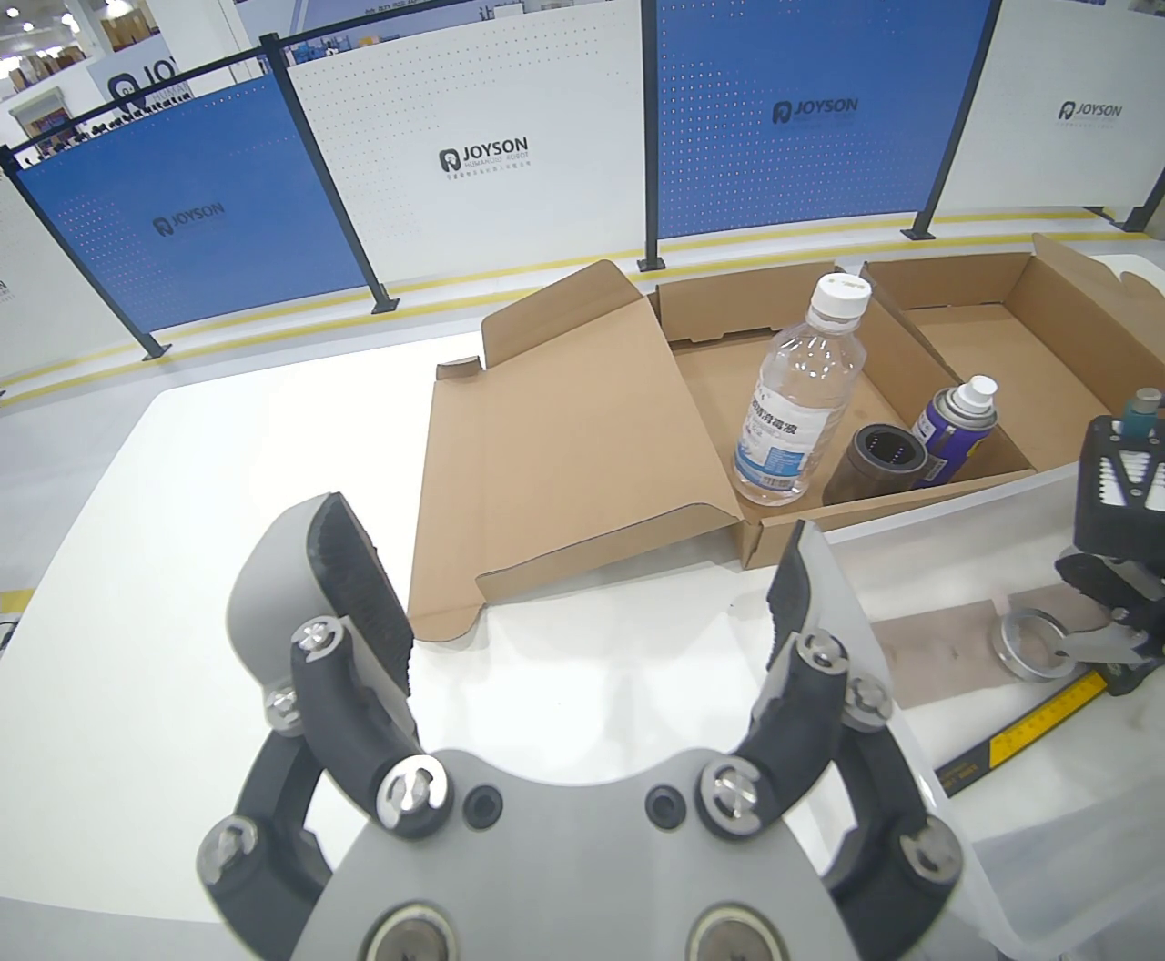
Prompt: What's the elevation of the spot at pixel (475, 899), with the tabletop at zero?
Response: 25.7 centimetres

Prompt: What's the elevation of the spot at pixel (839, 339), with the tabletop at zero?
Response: 15.3 centimetres

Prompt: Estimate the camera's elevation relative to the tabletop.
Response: 32.5 centimetres

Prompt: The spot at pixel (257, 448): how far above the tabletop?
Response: 0.0 centimetres

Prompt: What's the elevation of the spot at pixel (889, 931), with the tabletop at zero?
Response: 24.3 centimetres

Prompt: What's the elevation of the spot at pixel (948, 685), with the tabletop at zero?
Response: 0.0 centimetres

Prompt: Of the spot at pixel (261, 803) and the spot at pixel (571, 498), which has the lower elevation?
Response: the spot at pixel (571, 498)

